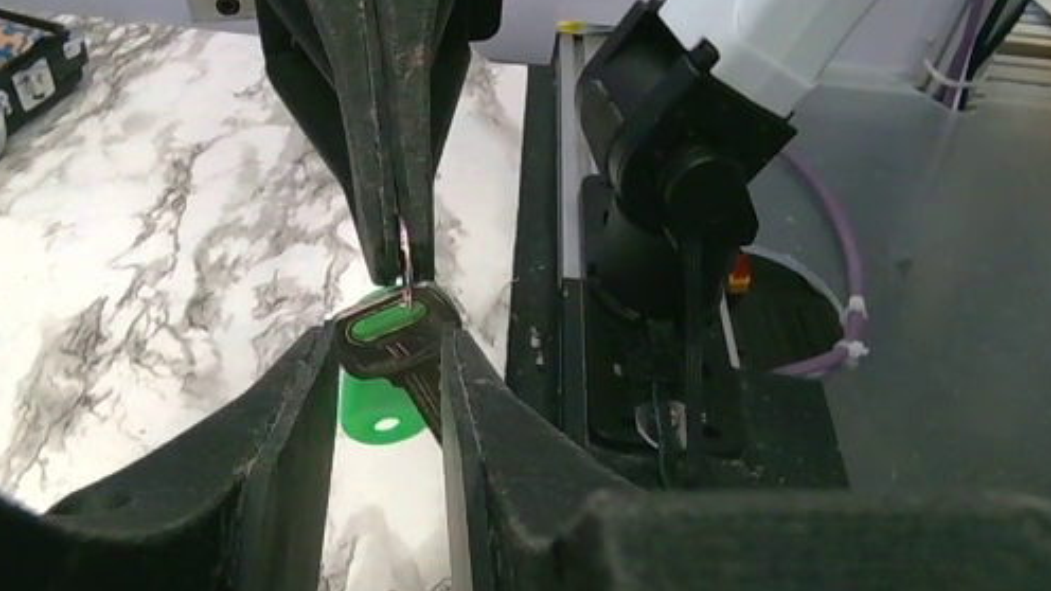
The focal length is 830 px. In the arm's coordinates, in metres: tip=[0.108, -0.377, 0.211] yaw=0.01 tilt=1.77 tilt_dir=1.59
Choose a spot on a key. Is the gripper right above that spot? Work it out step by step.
Key: pixel (401, 331)
Where the gripper would land: (387, 351)
Gap right in the picture ≈ 0.002 m
Gap up in the picture ≈ 0.006 m
Picture right, in the arm's axes = (cos(yaw), sin(yaw)) = (cos(0.01), sin(0.01)) = (1.000, 0.010)
Picture up, in the arm's axes = (-sin(yaw), cos(yaw)) = (-0.010, 1.000)
Move = gap right × picture right + gap up × picture up = 0.002 × (1.000, 0.010) + 0.006 × (-0.010, 1.000) = (0.002, 0.006) m
Target = tip + move = (0.108, -0.377) + (0.002, 0.006) = (0.110, -0.371) m
Length of the move = √(0.002² + 0.006²) = 0.006 m
Lined up (within 0.02 m)? 0.006 < 0.02, so yes
